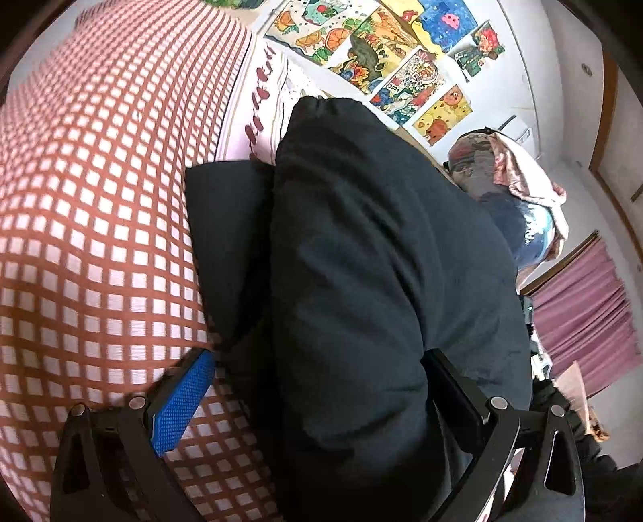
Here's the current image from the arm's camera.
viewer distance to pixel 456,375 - 81 mm
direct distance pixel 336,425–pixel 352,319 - 36 mm
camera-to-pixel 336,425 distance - 72 mm
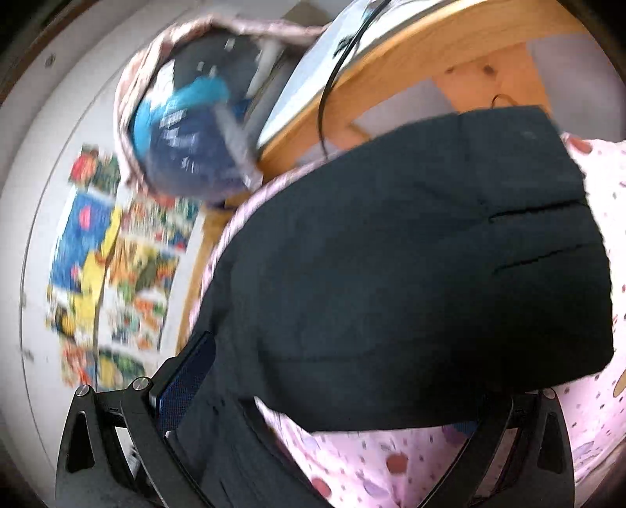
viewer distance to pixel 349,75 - 193 mm
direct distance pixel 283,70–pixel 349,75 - 333 mm
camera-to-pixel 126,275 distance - 863 mm
